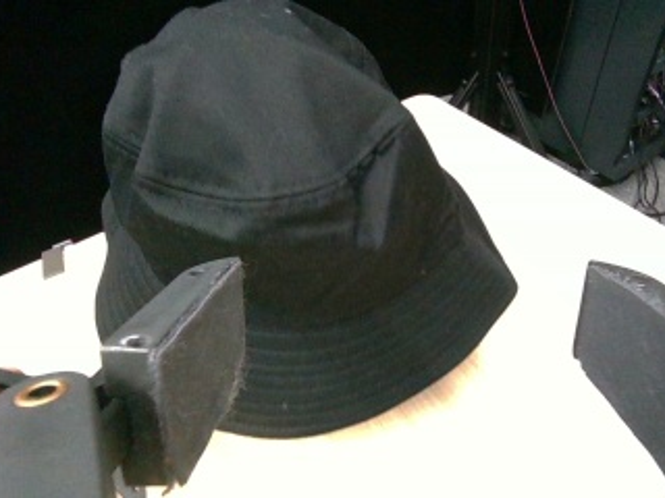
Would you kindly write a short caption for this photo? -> A black bucket hat rests on a pale tabletop in front of a robot gripper.
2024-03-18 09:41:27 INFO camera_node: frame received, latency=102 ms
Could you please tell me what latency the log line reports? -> 102 ms
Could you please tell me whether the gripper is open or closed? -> It is open.
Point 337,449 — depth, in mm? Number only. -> 319
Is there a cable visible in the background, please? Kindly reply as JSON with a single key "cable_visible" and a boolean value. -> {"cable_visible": true}
